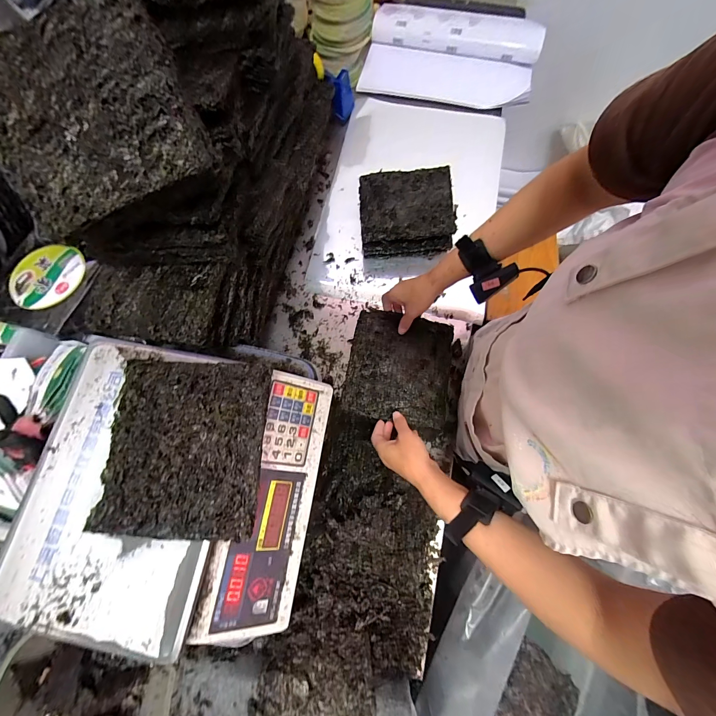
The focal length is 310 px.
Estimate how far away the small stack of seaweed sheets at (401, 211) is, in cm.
72.7
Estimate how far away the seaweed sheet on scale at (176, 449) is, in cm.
36.0
